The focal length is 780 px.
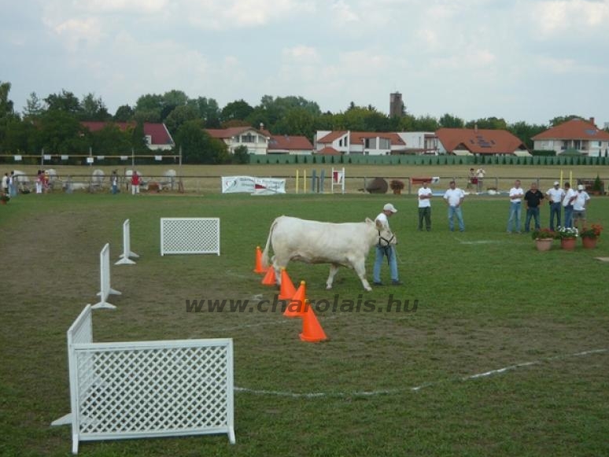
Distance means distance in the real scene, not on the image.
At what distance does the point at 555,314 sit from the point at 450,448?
669 cm

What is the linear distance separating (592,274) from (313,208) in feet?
64.0

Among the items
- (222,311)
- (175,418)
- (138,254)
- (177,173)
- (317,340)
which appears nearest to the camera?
(175,418)

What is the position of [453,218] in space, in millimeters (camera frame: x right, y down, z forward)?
(5602, -384, 29242)

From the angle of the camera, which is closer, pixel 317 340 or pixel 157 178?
pixel 317 340

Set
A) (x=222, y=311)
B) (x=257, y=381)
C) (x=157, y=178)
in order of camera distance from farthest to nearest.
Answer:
1. (x=157, y=178)
2. (x=222, y=311)
3. (x=257, y=381)

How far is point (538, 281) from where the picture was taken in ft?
55.2

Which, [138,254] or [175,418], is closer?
[175,418]

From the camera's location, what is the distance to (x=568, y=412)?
8591 mm

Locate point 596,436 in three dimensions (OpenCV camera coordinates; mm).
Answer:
(2954, 2105, 7892)

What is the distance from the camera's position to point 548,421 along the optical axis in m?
8.31

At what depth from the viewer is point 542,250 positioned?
21731 mm

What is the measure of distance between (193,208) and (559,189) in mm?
17948

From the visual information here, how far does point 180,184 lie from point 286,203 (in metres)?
12.0

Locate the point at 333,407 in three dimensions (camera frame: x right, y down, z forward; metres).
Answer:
(0.32, 2.00, 8.69)

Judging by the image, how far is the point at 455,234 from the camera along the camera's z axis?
1023 inches

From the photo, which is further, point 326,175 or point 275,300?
point 326,175

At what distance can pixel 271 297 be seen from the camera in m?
15.1

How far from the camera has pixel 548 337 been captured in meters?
11.9

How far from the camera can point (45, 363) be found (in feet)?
34.3

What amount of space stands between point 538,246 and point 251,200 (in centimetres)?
2276

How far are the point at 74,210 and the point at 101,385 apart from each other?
2885 cm

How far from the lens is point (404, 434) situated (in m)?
7.90
